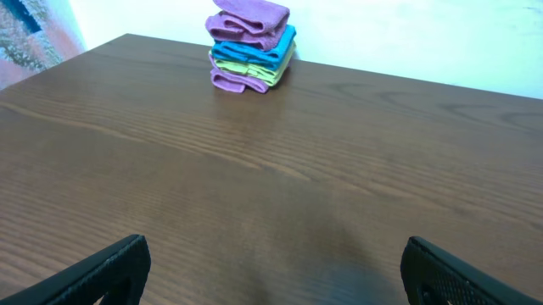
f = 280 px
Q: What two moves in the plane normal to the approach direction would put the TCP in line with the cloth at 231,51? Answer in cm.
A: Left: 7 centimetres, then up: 2 centimetres
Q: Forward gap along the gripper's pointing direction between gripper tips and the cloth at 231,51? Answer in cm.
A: 41 centimetres
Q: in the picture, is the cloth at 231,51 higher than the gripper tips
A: Yes
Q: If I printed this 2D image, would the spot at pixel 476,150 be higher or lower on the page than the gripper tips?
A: Higher
